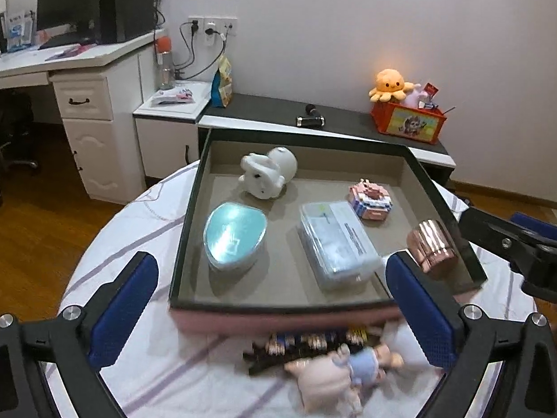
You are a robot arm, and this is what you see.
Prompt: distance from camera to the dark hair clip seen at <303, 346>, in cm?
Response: 17.6cm.

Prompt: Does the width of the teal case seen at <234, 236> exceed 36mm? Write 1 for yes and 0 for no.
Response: 1

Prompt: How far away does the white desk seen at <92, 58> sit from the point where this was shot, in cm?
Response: Somewhere near 77.0cm.

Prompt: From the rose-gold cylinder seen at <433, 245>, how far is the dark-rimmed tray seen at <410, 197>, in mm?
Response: Close to 113mm.

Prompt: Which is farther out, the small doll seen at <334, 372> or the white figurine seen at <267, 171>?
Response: I'd go with the white figurine.

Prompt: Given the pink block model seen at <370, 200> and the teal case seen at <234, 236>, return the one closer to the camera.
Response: the teal case

